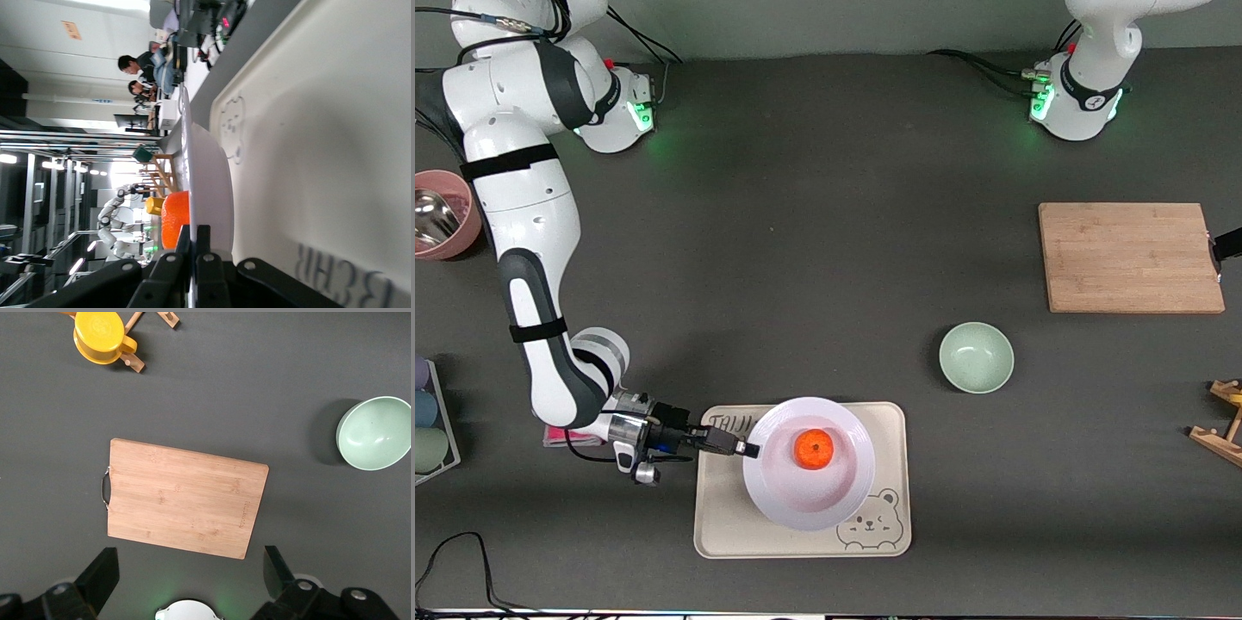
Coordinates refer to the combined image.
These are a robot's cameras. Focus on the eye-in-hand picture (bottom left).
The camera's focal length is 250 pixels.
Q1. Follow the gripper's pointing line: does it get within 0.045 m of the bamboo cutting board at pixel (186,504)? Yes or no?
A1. no

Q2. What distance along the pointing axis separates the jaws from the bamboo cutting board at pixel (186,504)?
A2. 15.2 in

